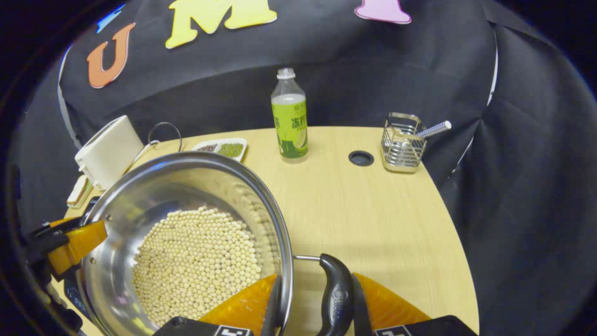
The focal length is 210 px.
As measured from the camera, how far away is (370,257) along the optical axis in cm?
25.2

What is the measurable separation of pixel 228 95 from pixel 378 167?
0.495 meters

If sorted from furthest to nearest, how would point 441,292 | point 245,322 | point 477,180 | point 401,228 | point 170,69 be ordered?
point 477,180
point 170,69
point 401,228
point 441,292
point 245,322

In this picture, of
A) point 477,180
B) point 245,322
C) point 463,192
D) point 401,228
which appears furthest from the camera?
point 463,192

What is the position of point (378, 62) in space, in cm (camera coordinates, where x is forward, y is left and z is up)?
(51.2, -23.1, 37.5)

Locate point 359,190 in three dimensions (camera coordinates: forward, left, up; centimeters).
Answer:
(36.4, -11.4, -4.5)

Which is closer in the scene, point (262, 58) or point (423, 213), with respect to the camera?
point (423, 213)

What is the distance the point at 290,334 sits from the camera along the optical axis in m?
0.169

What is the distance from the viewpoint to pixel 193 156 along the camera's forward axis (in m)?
0.208

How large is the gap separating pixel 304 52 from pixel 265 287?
61.5cm

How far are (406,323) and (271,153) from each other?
447mm

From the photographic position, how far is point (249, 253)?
0.185m

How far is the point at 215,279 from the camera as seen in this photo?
0.165 metres

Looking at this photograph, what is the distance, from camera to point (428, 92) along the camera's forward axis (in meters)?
0.551

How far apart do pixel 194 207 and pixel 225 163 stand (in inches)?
3.58

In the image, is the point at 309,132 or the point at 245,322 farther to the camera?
the point at 309,132

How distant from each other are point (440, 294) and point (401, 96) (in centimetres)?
63.5

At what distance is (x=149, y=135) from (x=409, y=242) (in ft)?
2.674

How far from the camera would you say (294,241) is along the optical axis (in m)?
0.287

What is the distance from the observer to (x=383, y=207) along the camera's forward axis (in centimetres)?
32.5

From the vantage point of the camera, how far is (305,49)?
1.635 feet

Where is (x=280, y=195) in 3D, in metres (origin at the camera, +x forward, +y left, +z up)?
(0.366, 0.033, -0.057)

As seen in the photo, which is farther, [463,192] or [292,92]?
[463,192]
